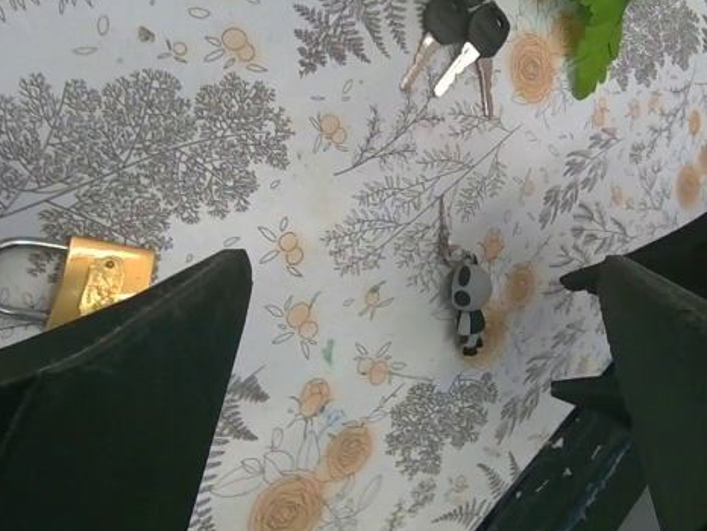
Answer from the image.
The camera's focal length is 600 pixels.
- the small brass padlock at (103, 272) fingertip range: 14.4 centimetres
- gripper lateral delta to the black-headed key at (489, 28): Right 3.5 centimetres
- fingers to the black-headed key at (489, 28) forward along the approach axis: 20.9 centimetres
